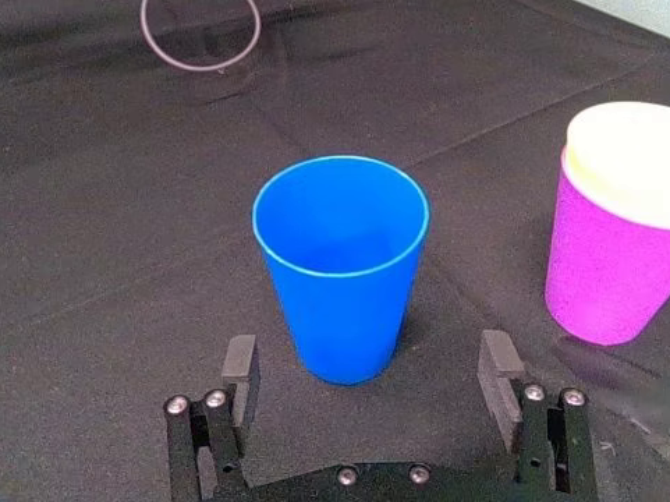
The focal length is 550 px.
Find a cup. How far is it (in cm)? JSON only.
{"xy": [339, 222], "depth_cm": 23.9}
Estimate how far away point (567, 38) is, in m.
0.48
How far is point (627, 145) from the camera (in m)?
0.21
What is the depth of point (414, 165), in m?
0.35
